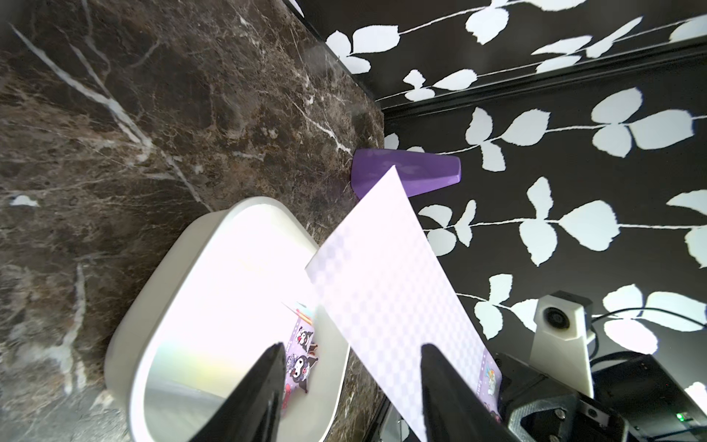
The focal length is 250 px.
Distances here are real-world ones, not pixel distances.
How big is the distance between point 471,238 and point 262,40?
63.3cm

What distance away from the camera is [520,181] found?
0.625m

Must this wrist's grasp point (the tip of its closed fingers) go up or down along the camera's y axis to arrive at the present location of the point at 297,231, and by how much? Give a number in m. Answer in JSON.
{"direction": "up", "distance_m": 0.035}

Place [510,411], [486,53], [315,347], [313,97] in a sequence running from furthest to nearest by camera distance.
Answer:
1. [486,53]
2. [313,97]
3. [315,347]
4. [510,411]

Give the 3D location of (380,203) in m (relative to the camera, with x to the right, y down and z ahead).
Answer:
(0.018, -0.005, 0.130)

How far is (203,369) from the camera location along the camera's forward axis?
0.680 feet

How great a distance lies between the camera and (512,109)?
63.5 centimetres

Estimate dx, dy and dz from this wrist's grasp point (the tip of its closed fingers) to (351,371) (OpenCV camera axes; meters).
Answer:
(0.009, 0.230, 0.379)

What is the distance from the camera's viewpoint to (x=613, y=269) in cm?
54.6

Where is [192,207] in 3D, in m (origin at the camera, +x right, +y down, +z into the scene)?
(-0.132, -0.006, 0.212)

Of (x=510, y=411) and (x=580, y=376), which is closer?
(x=510, y=411)

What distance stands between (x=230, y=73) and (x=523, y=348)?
80.6 centimetres

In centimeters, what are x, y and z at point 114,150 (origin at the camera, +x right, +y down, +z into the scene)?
(-15.6, -4.0, 16.6)

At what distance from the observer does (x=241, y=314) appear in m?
0.242

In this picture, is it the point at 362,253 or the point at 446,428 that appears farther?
the point at 362,253

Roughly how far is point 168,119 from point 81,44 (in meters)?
0.057

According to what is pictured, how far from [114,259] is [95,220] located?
2.6 cm

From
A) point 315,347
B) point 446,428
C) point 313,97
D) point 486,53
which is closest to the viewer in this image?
point 446,428

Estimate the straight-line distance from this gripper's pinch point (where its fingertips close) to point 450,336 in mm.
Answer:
124

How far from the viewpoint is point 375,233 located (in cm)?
12.8

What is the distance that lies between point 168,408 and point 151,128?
0.651 feet

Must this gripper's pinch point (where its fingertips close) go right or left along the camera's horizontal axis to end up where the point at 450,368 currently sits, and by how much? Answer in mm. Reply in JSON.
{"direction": "right", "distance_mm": 33}

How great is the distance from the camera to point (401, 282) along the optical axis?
144mm

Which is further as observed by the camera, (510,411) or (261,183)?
(261,183)

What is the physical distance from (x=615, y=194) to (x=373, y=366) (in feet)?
2.362

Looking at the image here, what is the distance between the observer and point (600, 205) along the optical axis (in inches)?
21.92

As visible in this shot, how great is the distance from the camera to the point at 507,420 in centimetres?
19.0
